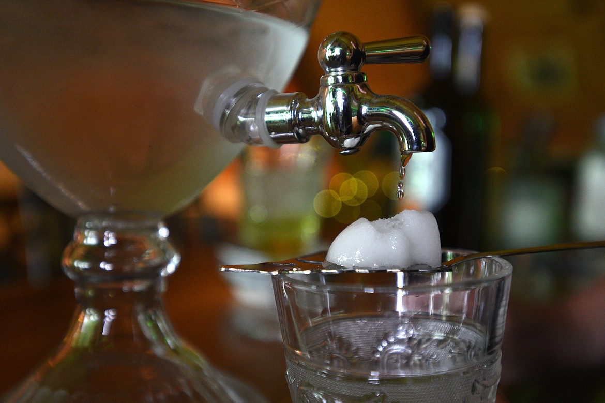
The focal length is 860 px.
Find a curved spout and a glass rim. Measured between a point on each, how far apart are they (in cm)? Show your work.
Curved spout: pixel (398, 122), depth: about 28.4 cm
Glass rim: pixel (417, 287), depth: about 27.6 cm
Gap across the image: about 5.4 cm
Depth gap = 28.4 - 27.6 = 0.8 cm
Straight-line distance = sqrt(gap across the image^2 + depth gap^2) = sqrt(5.4^2 + 0.8^2) = 5.5 cm
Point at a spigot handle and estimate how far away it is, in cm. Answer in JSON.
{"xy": [370, 52], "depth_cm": 29.8}
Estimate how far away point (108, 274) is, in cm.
37.9
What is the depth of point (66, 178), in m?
0.361
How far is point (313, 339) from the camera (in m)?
0.295
